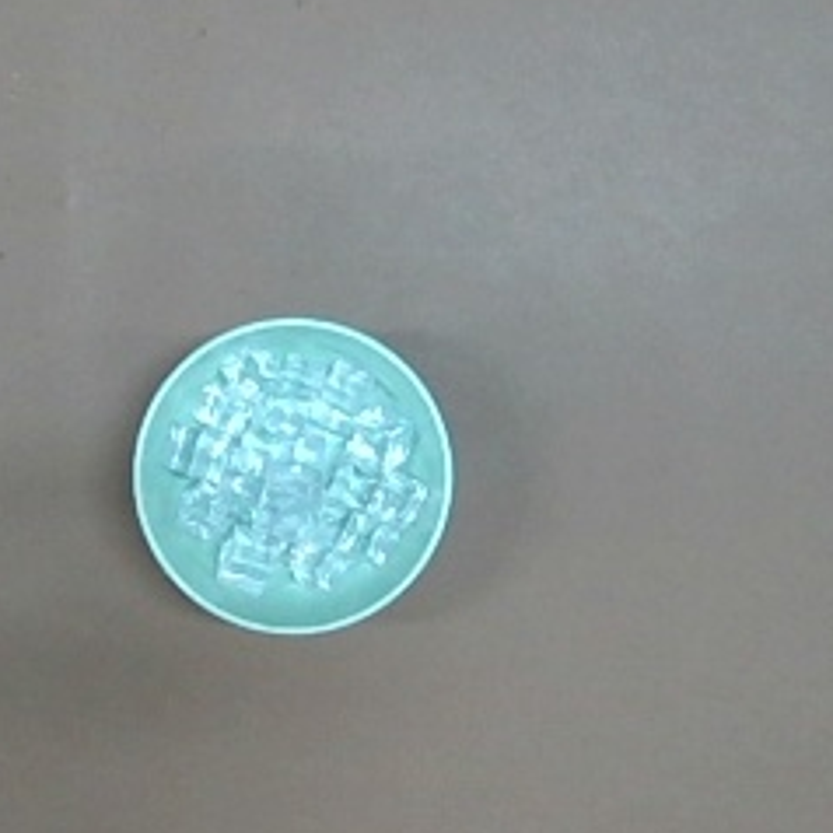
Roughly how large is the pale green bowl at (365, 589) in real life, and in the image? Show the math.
Physical size ≈ 13.7 cm
Opposite edges: (134, 477), (453, 477)
Size in pixels = 453 − 134 = 319 px
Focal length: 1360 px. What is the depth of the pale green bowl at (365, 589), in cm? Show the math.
Depth = focal length × physical size ÷ size in pixels = 1360 × 13.7 ÷ 319 = 58.4 cm
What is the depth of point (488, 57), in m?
0.61
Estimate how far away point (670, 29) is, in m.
0.61
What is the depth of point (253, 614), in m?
0.59
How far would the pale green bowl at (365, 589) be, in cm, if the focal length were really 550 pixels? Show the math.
Depth = focal length × physical size ÷ size in pixels = 550 × 13.7 ÷ 319 = 23.6 cm
